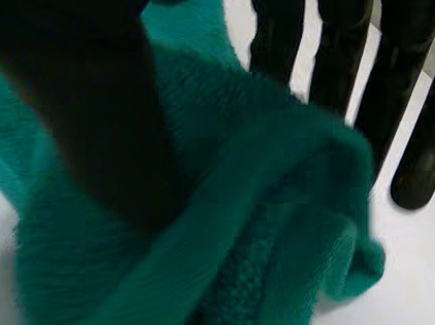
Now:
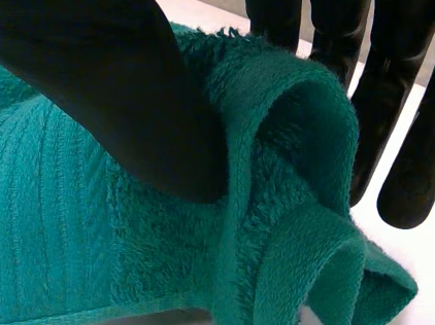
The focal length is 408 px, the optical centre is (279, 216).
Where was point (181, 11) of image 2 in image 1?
out of view
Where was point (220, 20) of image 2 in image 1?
out of view
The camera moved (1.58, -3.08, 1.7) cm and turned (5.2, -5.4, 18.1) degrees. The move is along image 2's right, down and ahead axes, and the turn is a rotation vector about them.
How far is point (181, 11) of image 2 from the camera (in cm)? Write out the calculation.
In image 1: out of view, so can't triangulate
Estimated depth ≈ 60.4 cm
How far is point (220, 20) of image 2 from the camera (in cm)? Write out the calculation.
In image 1: out of view, so can't triangulate
Estimated depth ≈ 61.6 cm
